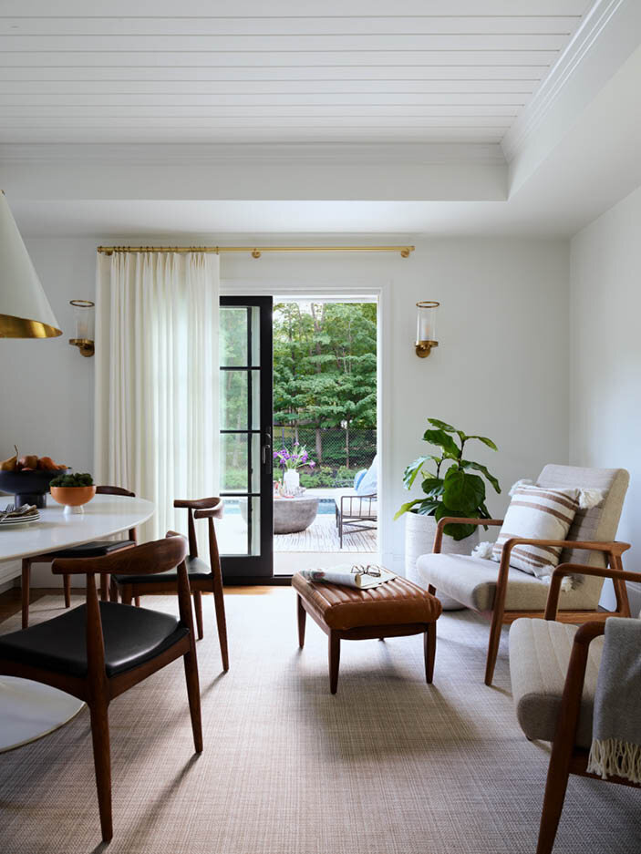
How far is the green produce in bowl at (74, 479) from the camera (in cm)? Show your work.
Edge pixels: (50, 481), (93, 480)
Physical span ≈ 17.1 cm
Span in pixels = √((93 − 50)² + (481 − 480)²) = 43 px
Focal length ≈ 550 px
Distance from the camera = focal length × physical span ÷ span in pixels = 550 × 17.1 ÷ 43 = 218.7 cm
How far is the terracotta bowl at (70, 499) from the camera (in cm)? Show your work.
Edge pixels: (50, 496), (95, 495)
Physical span ≈ 17.7 cm
Span in pixels = √((95 − 50)² + (496 − 495)²) = 45 px
Distance from the camera = focal length × physical span ÷ span in pixels = 550 × 17.7 ÷ 45 = 216.3 cm
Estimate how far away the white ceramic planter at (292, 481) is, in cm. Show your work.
Edge pixels: (289, 468), (291, 496)
Physical span ≈ 33.4 cm
Span in pixels = √((291 − 289)² + (496 − 468)²) = 28 px
Distance from the camera = focal length × physical span ÷ span in pixels = 550 × 33.4 ÷ 28 = 656.1 cm
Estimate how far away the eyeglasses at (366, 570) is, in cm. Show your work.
Edge pixels: (351, 567), (381, 573)
Physical span ≈ 14.6 cm
Span in pixels = √((381 − 351)² + (573 − 567)²) = 31 px
Distance from the camera = focal length × physical span ÷ span in pixels = 550 × 14.6 ÷ 31 = 259.0 cm
